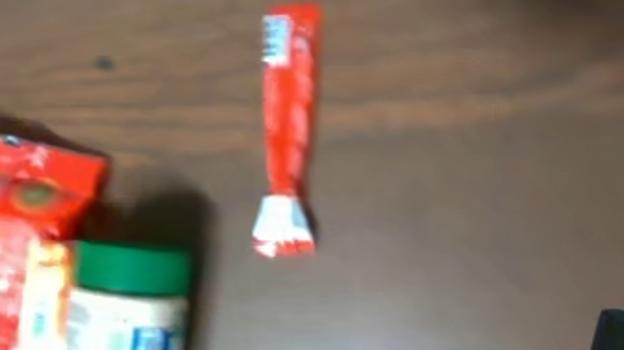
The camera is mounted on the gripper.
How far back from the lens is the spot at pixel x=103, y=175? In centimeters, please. Around 39.7 cm.
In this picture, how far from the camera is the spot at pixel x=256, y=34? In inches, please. Around 15.0 in.
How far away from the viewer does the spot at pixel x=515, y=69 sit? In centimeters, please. Around 33.9 cm.
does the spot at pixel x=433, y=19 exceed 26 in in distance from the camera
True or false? False.
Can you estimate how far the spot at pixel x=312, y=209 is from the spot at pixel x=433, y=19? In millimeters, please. Around 131 mm.
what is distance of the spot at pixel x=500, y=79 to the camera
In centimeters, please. Around 34.1 cm.
